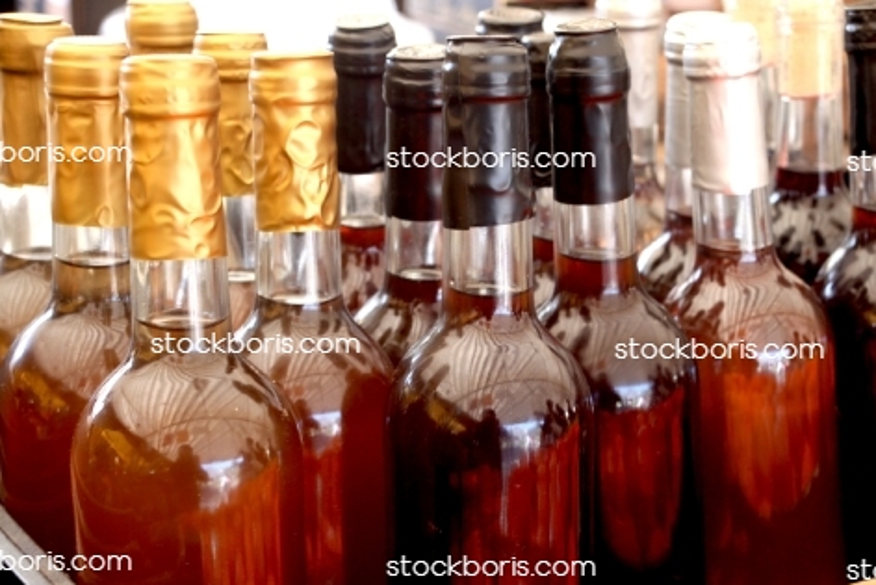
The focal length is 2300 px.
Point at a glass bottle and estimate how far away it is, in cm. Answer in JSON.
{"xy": [752, 363], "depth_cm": 95.2}
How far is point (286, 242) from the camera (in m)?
0.897
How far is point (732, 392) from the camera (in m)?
0.956
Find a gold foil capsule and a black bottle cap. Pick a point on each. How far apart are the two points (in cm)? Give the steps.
Gold foil capsule: at (173, 156), depth ≈ 81.2 cm
Black bottle cap: at (487, 132), depth ≈ 82.3 cm
Gap in the image plane ≈ 11.1 cm
Depth gap = 82.3 - 81.2 = 1.1 cm
Straight-line distance = sqrt(gap in the image plane^2 + depth gap^2) = sqrt(11.1^2 + 1.1^2) = 11.2 cm
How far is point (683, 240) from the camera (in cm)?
105.6
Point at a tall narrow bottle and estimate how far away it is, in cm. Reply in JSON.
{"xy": [618, 381], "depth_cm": 90.9}
